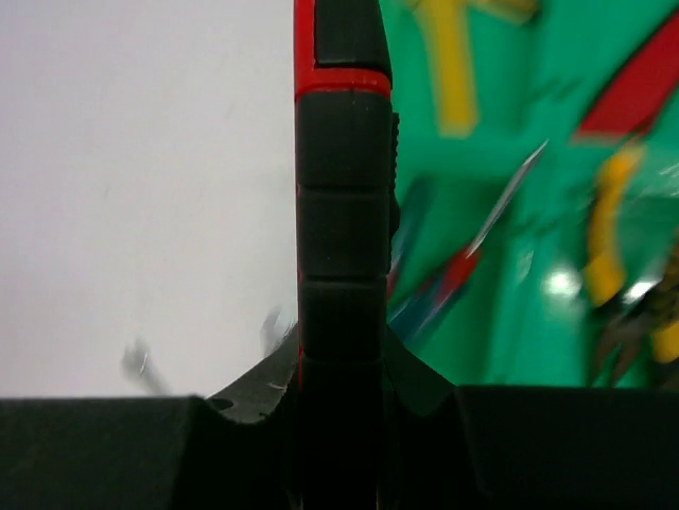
Operator: Which is nearer in depth, the point at (246, 305) or the point at (522, 259)?
Robot: the point at (522, 259)
Operator: Which is nearer in depth, the point at (597, 210) or the point at (148, 174)?
Robot: the point at (597, 210)
Operator: Which is nearer in depth, the point at (203, 255) or the point at (507, 165)?
Robot: the point at (507, 165)
Operator: What's the distance between the point at (597, 210) and the point at (522, 259)? Use cm.
Robot: roughly 4.3 centimeters
Operator: How much distance lies between the point at (246, 305) and the point at (507, 165), point to point? Use cm.
Robot: roughly 25.7 centimeters
Operator: Can you measure the point at (203, 255) to the point at (3, 135)? Use cm.
Robot: roughly 35.6 centimeters
Operator: Give me the range from the camera to the point at (3, 135). Use cm.
Robot: roughly 52.4 centimeters
